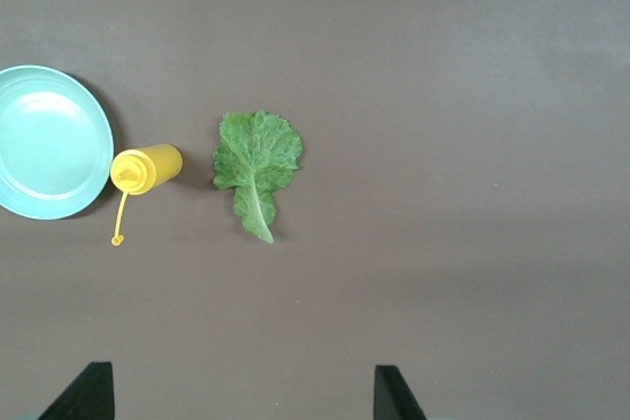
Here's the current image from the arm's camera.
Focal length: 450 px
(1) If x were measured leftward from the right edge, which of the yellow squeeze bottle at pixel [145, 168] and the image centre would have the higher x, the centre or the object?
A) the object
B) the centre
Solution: A
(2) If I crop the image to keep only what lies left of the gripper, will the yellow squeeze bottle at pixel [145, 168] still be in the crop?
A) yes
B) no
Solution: A
